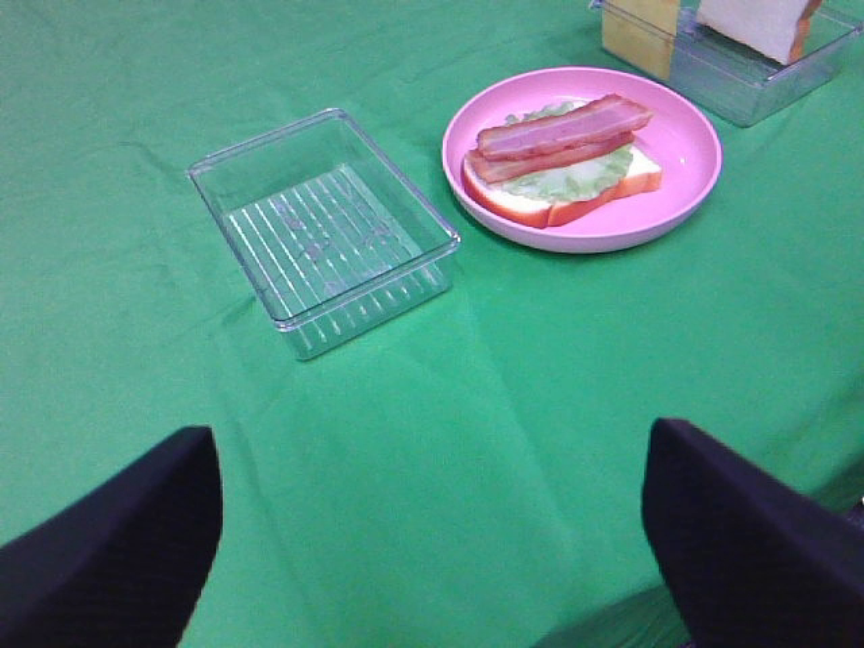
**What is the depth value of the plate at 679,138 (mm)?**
The plate at 679,138 lies at roughly 540 mm from the camera.

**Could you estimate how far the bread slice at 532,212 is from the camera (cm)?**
From the viewpoint of this photo, the bread slice at 532,212 is 49 cm away.

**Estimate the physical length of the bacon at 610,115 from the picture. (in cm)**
The actual length of the bacon at 610,115 is close to 14 cm.

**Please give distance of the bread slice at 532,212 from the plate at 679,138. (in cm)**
Straight-line distance, the bread slice at 532,212 to the plate at 679,138: 15 cm.

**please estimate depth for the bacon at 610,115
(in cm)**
The range from the camera to the bacon at 610,115 is 53 cm.

